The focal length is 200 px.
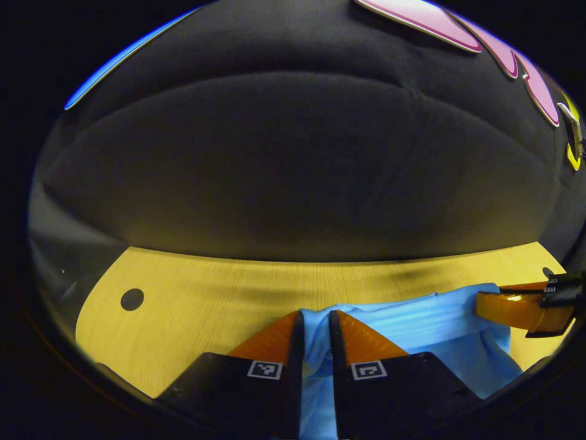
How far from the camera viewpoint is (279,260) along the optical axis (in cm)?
27.6

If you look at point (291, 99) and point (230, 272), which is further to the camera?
point (230, 272)

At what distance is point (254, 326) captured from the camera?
0.192 metres

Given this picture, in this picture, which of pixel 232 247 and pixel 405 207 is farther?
pixel 232 247

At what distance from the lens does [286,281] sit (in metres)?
0.256

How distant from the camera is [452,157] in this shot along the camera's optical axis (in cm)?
11.9

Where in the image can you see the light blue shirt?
(416, 330)

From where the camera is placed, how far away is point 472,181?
133 millimetres

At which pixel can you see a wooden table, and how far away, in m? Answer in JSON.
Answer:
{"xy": [203, 299], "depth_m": 0.226}

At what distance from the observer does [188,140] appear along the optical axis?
13.0 cm

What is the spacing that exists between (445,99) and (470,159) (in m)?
0.073

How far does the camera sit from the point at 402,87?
0.086 meters

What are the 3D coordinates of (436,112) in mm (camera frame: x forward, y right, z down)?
(93, 100, -92)

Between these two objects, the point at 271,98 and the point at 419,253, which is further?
the point at 419,253

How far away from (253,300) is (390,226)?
196 millimetres

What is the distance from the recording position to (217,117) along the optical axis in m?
0.116

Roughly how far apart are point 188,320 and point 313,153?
0.837ft

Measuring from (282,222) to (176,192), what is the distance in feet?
0.387

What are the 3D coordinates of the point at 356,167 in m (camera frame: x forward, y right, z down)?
(0.143, 0.049, -0.047)
